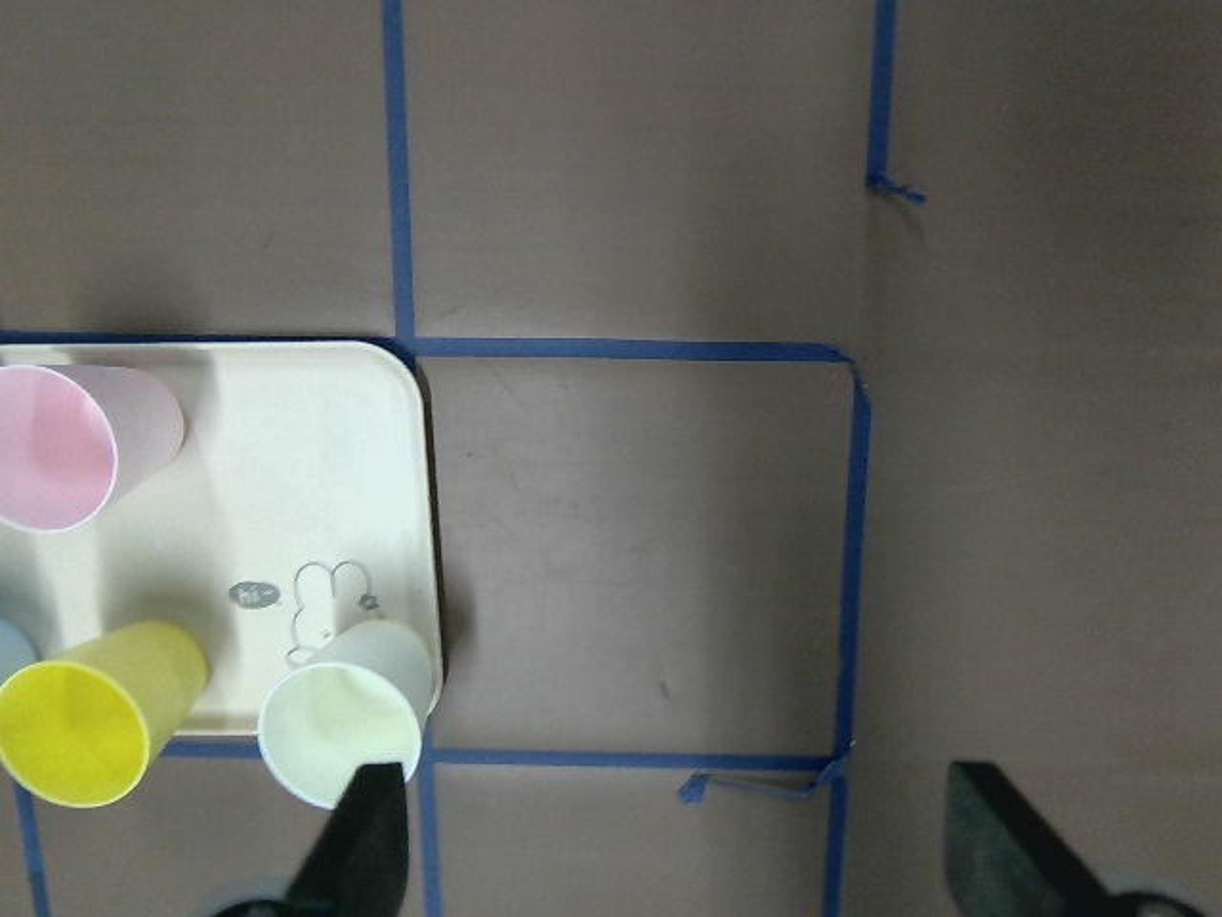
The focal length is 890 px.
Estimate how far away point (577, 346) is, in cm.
46.3
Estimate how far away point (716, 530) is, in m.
0.48
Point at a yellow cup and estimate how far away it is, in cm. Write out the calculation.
Position in the image: (96, 711)
Edge pixels: (77, 646), (134, 785)
Size in the image = sqrt((134 - 77)^2 + (785 - 646)^2) = 150 px
True size: about 7.4 cm
Depth = focal length * true size / size in the image = 890 * 7.4 / 150 = 43.9 cm
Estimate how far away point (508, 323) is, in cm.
46.1
